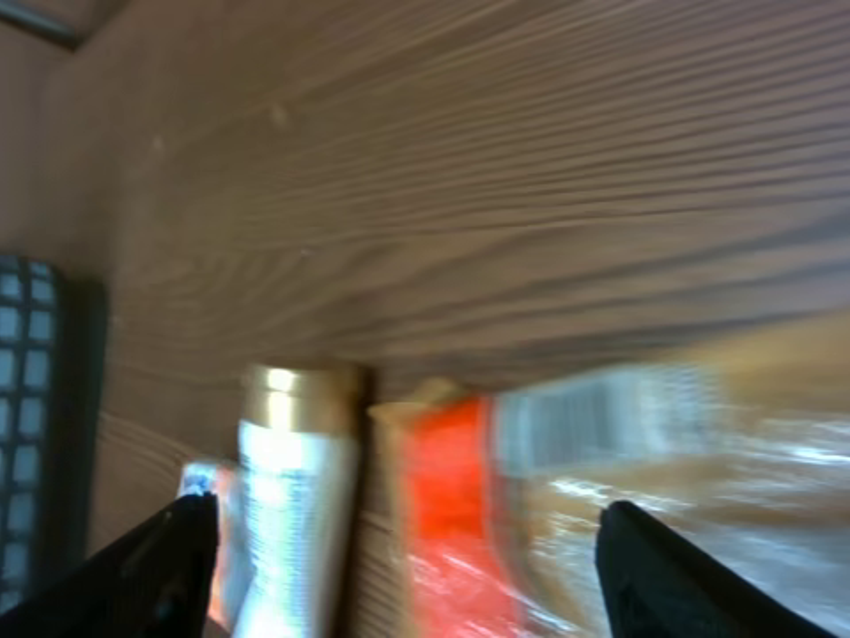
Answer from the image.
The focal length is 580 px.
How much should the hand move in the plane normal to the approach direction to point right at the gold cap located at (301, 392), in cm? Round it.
Left: 5 cm, down: 6 cm
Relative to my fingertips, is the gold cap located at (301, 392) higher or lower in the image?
Higher
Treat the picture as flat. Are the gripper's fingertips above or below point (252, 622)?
Above
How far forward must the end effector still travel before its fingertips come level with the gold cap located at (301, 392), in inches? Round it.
5 in
